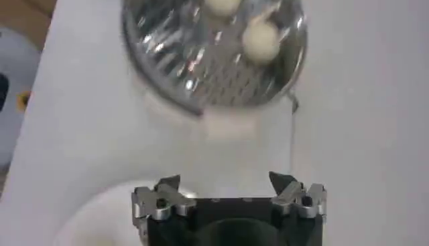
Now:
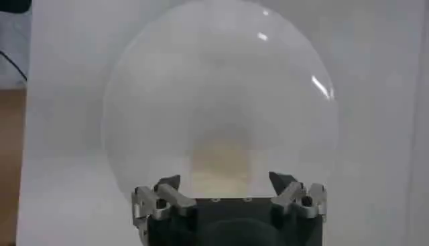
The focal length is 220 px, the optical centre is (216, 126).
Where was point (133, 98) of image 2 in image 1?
out of view
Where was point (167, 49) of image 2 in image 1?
[98, 216]
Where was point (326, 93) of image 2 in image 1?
hidden
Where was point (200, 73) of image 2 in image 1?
[120, 228]
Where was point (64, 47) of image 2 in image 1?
[20, 219]
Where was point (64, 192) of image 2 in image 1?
out of view
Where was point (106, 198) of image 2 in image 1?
out of view
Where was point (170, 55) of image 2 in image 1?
[99, 220]
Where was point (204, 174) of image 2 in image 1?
out of view
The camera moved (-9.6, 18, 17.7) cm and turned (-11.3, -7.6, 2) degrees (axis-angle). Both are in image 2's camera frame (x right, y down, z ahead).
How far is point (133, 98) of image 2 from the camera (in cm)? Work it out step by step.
In image 1: out of view, so can't triangulate
Depth by eye ≈ 25.9 cm
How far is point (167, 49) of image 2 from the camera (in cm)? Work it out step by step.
In image 1: (98, 216)
Lens distortion: small
Corrected for the turn = (98, 216) rotated by (11.3, 7.6, -2) degrees = (141, 168)
Shift in y = 168 − 49 = 119 px
Pixels from centre = 168 − 126 = 42 px
Depth = (focal length × move down − pixels from centre × move ahead) ÷ shift = (220 × 18 − 42 × 17.7) ÷ 119 = (3960 − 743.4) ÷ 119 = 3216.6 ÷ 119 = 27.0 cm
